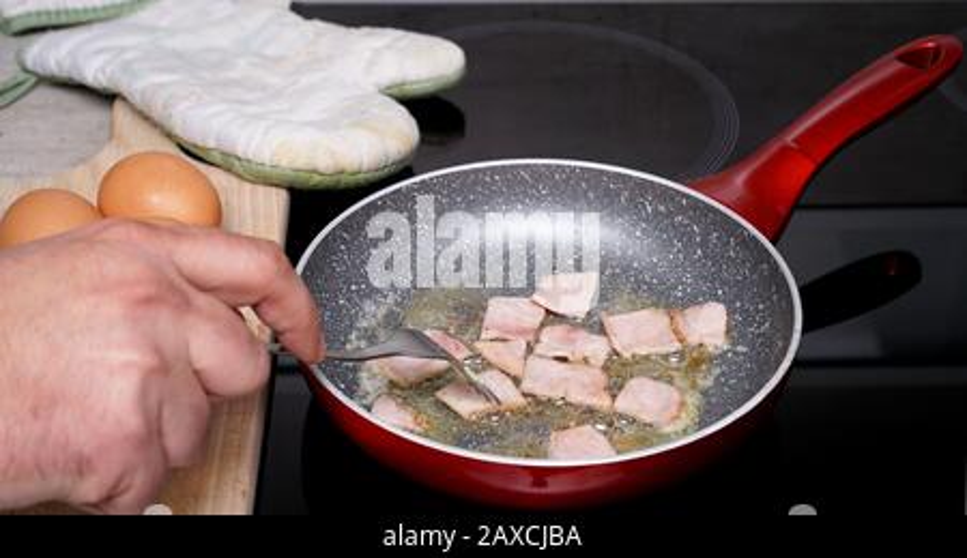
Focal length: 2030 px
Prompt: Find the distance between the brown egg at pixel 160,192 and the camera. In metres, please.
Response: It's 0.956 meters away.

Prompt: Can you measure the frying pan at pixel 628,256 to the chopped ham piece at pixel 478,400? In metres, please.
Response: It's about 0.147 meters.

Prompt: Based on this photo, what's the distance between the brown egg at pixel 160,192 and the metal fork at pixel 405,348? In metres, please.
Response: Roughly 0.146 meters.

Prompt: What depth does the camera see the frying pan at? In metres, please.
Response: Depth: 1.016 meters.

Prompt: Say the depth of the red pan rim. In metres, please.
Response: The red pan rim sits about 0.823 meters away.

